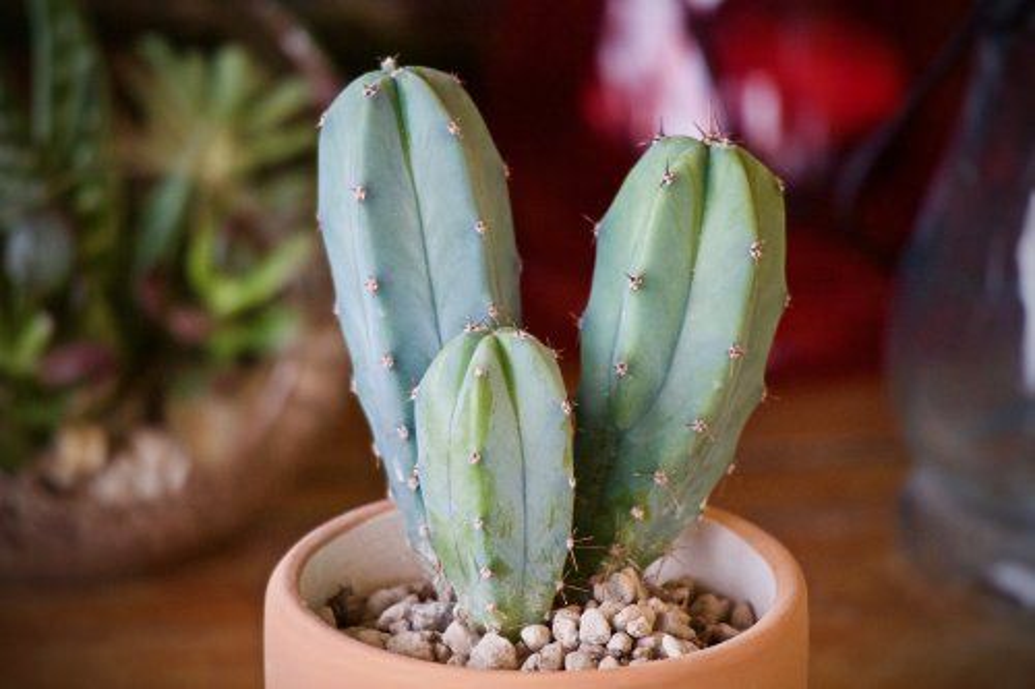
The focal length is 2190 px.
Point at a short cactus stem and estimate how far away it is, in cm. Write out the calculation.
Location: (675, 338)
Edges: (626, 557), (721, 135)
Size in pixels = √((721 − 626)² + (557 − 135)²) = 433 px
Physical size ≈ 6.8 cm
Distance = focal length × physical size / size in pixels = 2190 × 6.8 / 433 = 34.4 cm
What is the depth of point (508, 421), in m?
0.33
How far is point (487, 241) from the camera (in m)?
0.35
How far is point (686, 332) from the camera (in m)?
0.34
